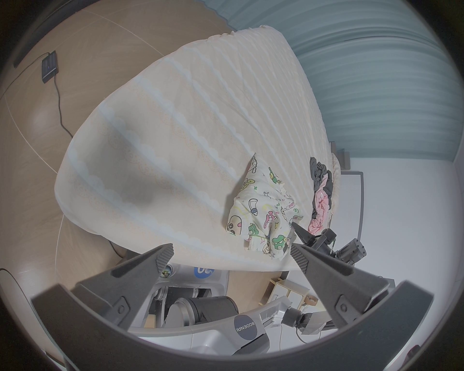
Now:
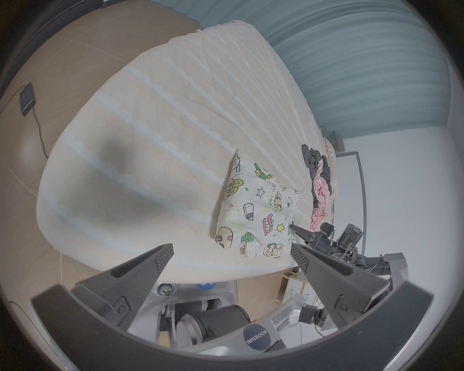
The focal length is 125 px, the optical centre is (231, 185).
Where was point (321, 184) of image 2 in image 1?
[322, 197]
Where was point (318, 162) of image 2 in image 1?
[323, 176]
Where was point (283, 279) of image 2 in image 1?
[270, 283]
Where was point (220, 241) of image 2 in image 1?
[231, 228]
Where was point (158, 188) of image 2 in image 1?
[188, 175]
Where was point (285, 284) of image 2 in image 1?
[271, 289]
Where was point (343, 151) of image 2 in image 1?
[348, 169]
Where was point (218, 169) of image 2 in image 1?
[238, 168]
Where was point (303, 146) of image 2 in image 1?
[311, 158]
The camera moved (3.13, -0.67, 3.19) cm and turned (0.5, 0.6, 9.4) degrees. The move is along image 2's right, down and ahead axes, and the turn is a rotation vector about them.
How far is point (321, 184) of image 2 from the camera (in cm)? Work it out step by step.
Same point in image 1: (322, 197)
Lens distortion: too large to triangulate
Depth ≈ 69.0 cm
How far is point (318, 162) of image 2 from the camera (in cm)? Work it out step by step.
Same point in image 1: (323, 176)
Lens distortion: too large to triangulate
Depth ≈ 67.6 cm
